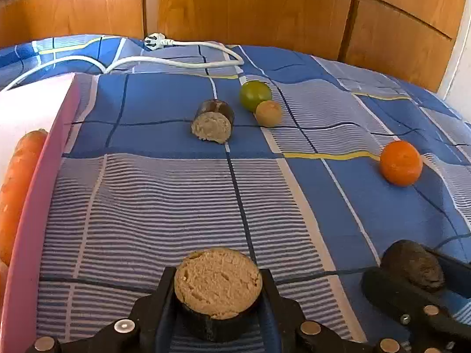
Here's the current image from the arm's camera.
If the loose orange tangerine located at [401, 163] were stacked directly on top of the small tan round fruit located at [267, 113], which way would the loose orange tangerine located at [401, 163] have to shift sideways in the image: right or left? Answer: Left.
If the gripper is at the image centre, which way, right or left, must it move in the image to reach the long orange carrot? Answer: Left.
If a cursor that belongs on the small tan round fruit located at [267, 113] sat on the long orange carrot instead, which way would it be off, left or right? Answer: Left.
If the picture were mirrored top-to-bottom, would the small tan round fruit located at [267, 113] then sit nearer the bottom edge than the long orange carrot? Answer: Yes.
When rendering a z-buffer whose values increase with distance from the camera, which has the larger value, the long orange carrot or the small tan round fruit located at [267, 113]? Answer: The small tan round fruit.
